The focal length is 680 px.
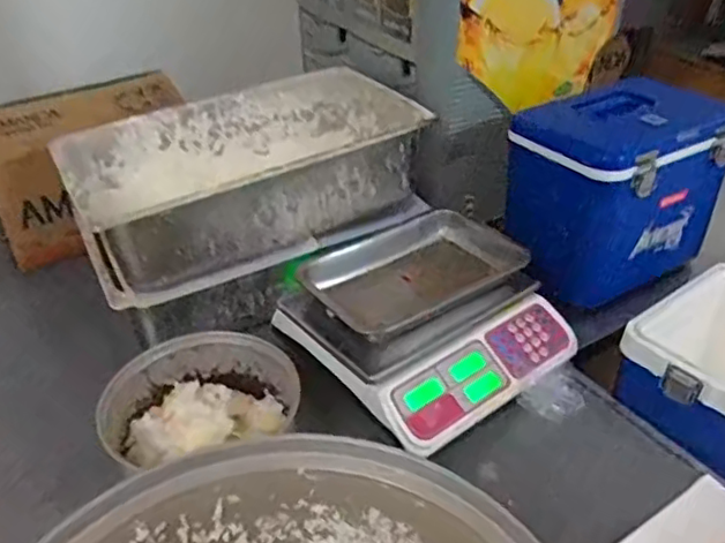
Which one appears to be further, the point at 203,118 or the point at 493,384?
the point at 203,118

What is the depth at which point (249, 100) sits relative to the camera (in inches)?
47.37

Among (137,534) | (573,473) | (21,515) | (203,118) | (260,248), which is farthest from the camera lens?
(203,118)

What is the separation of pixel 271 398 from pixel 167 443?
0.501ft

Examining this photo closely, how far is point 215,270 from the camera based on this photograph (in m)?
0.977

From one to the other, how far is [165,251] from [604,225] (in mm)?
711

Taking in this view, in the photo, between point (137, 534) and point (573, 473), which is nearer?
point (137, 534)

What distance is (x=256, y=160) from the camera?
1.247 metres

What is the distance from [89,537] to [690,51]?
2.163 metres

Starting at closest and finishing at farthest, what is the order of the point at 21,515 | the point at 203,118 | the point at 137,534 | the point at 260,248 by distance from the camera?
the point at 137,534 < the point at 21,515 < the point at 260,248 < the point at 203,118

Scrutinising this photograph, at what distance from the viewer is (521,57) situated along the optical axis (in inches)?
45.95

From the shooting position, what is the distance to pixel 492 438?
903mm

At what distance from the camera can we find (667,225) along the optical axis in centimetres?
111.4

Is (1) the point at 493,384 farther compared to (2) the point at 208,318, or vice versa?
(2) the point at 208,318

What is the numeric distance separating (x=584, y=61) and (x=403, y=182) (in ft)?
1.484

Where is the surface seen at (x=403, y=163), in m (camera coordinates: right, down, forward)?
(0.064, -0.170, 1.066)

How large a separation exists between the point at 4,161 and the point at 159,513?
0.793 m

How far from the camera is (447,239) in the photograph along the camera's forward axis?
1.105m

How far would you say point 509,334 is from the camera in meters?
0.973

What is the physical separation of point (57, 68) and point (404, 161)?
1234 mm

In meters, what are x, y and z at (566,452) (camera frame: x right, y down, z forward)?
(0.272, 0.242, 0.912)

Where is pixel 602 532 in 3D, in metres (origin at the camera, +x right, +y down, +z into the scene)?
(0.294, 0.320, 0.839)

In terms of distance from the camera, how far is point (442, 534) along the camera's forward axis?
631 mm
